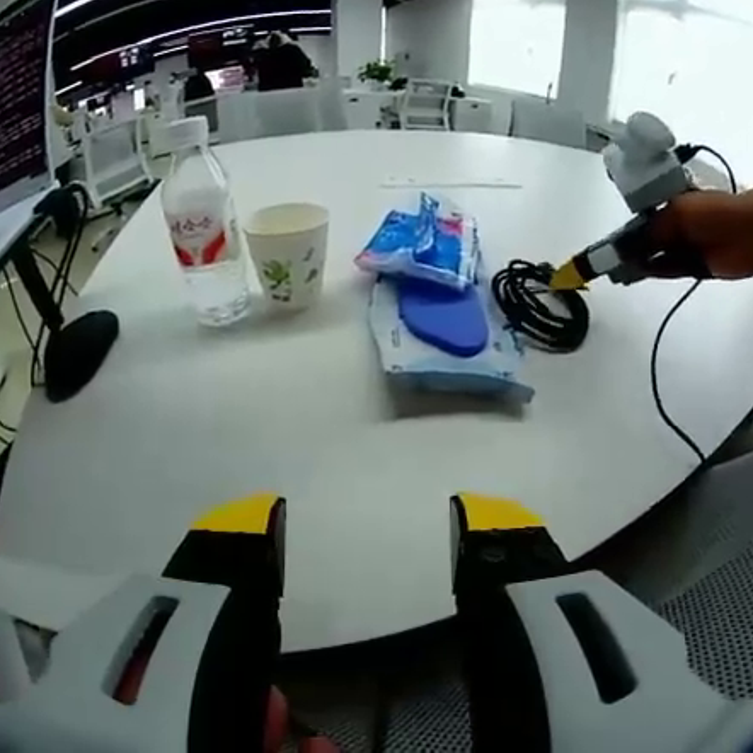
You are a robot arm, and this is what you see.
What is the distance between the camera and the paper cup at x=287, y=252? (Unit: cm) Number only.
27
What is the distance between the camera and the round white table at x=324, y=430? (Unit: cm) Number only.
23
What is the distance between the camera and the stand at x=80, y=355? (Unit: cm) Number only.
24
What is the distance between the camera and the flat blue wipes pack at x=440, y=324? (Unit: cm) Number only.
28
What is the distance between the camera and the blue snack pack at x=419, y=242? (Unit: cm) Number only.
32
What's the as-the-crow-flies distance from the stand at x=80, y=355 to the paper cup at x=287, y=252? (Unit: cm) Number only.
21
